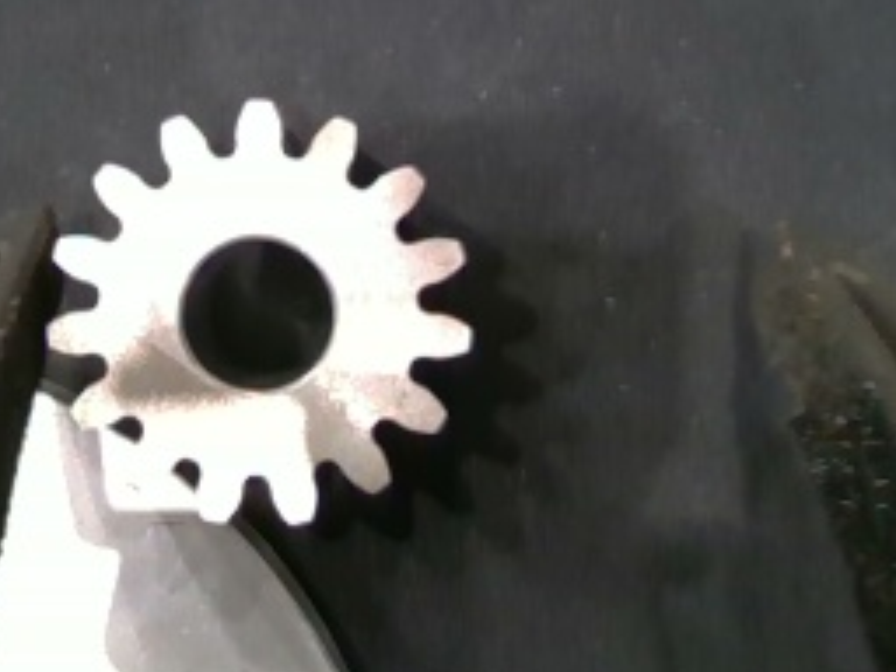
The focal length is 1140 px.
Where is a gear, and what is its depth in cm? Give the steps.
Pixel: (257, 428)
Edge pixels: (95, 184), (429, 432)
Size in pixels = √((429 - 95)² + (432 - 184)²) = 416 px
Actual size ≈ 4.0 cm
Depth = focal length × actual size / size in pixels = 1140 × 4.0 / 416 = 11.0 cm
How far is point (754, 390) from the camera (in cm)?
13.6
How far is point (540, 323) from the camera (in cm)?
13.6
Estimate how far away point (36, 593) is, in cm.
12.9
